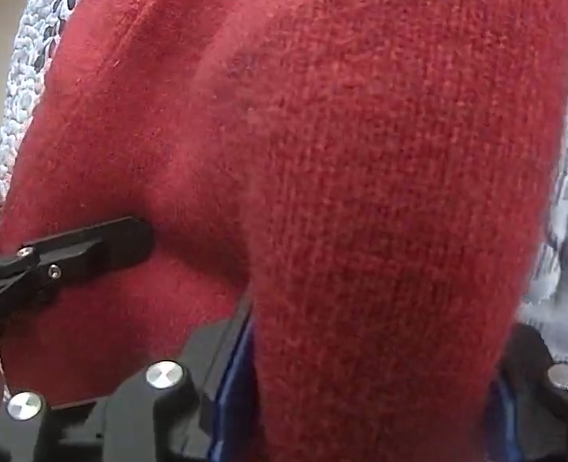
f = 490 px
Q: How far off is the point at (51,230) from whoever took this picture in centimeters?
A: 17.6 centimetres
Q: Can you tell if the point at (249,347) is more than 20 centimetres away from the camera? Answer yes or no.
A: No
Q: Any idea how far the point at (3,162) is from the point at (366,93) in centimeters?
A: 52.0 centimetres
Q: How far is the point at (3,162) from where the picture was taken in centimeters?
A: 47.4 centimetres
